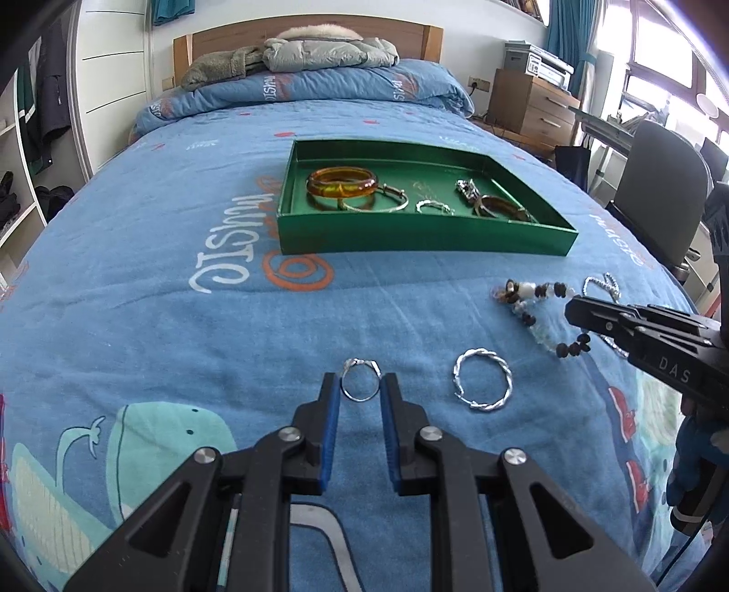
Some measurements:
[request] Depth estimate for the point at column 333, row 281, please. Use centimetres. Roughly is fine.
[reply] 19
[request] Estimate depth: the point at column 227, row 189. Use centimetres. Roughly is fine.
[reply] 29
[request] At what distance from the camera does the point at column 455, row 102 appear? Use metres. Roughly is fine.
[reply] 1.02
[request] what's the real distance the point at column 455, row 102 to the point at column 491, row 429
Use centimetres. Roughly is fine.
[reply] 142
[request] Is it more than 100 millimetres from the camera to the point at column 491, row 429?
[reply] Yes.
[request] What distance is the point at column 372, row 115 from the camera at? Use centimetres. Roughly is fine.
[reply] 67
